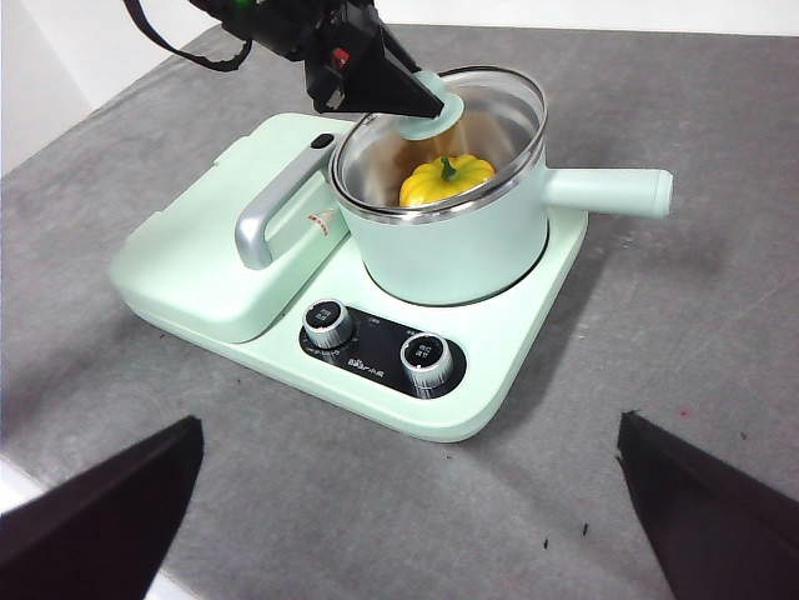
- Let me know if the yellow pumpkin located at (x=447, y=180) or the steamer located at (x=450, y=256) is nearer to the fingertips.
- the steamer
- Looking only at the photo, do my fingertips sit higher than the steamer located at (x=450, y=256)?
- no
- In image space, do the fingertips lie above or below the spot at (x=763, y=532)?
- above
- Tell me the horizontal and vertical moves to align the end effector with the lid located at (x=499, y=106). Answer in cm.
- right 6.8 cm, then up 5.3 cm
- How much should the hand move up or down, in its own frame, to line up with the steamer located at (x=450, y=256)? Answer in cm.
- down 3.9 cm
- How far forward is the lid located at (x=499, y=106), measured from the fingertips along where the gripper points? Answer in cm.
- 34.3 cm
